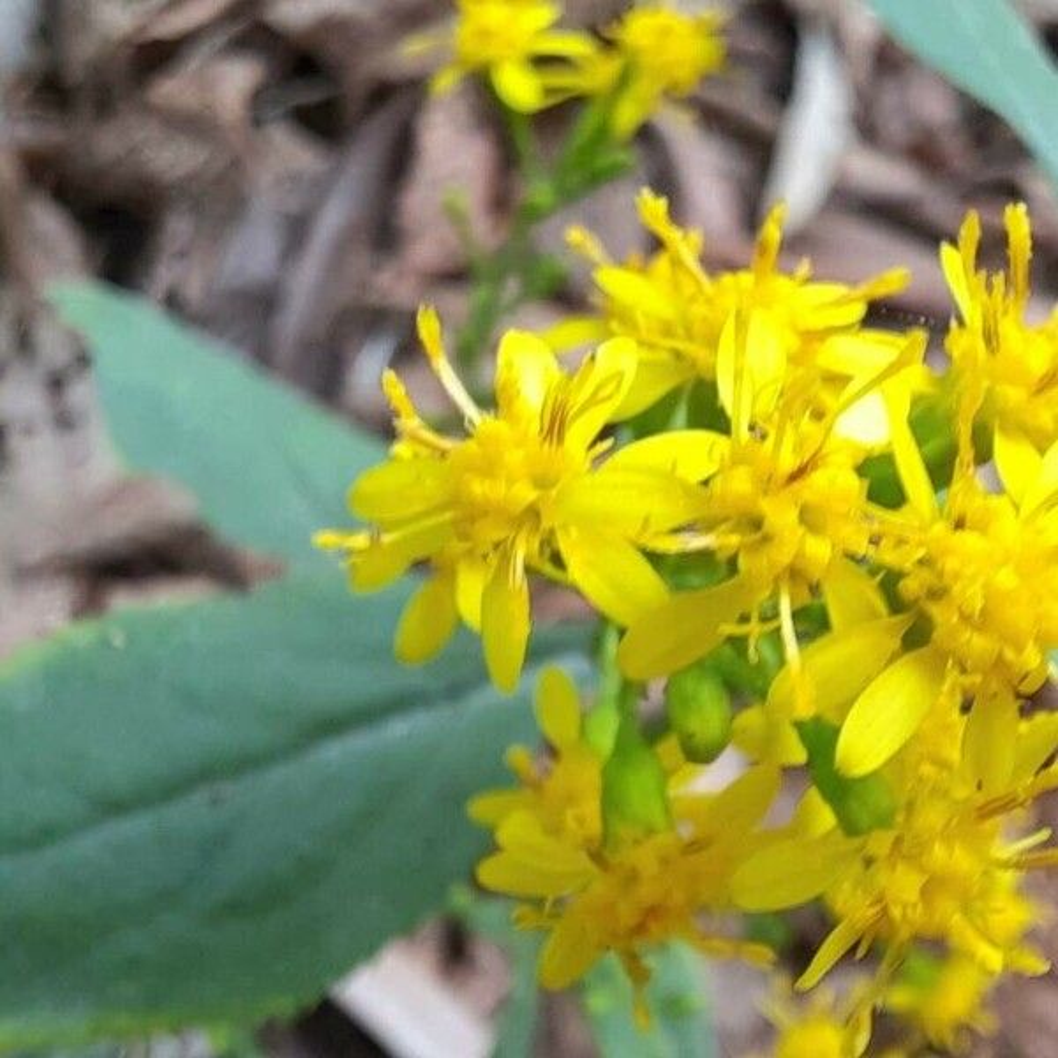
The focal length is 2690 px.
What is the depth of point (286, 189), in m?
0.172
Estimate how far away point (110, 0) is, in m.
0.177
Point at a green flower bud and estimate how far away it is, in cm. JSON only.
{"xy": [633, 787], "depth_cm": 8.7}
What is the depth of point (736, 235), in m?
0.165
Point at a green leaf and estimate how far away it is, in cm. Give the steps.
Pixel: (217, 424)
Edges: (52, 293), (344, 522)
Size in pixels = sqrt((344 - 52)^2 + (522 - 293)^2) = 371 px
True size ≈ 1.8 cm
Depth = focal length * true size / size in pixels = 2690 * 1.8 / 371 = 13.1 cm
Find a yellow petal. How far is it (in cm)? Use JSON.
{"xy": [626, 501], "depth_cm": 8.0}
